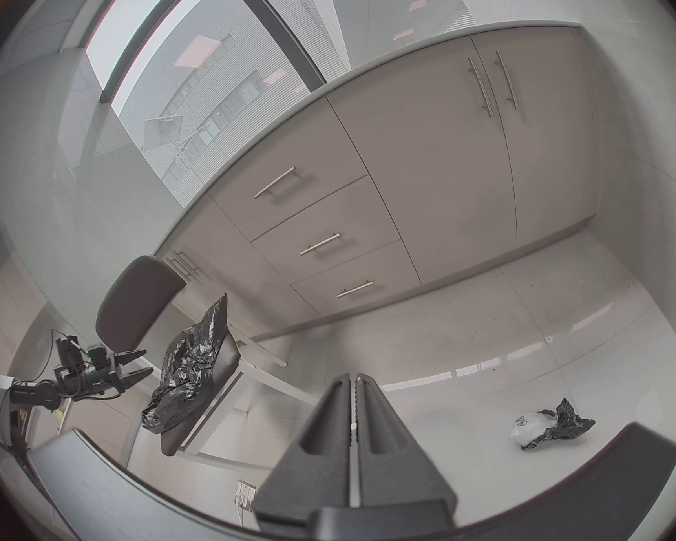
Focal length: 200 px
Prompt: Does the surface at column 310, row 238 fall at a range of less than 0.4 metres from the camera?
Response: no

Prompt: Now find how far the surface at column 201, row 393 is from the surface at column 324, row 311. Give it in metres.
Response: About 0.569 metres.

Prompt: Distance of the surface at column 417, row 356 from the lens (metres)?
Response: The camera is 0.641 metres from the surface at column 417, row 356.

Prompt: Could you estimate how far the surface at column 261, row 250 is from the camera (metres)?
Response: It's about 0.682 metres away.

Prompt: As seen in the photo, which lies farther from the camera: the surface at column 324, row 311 or the surface at column 201, row 393?
Response: It would be the surface at column 324, row 311.

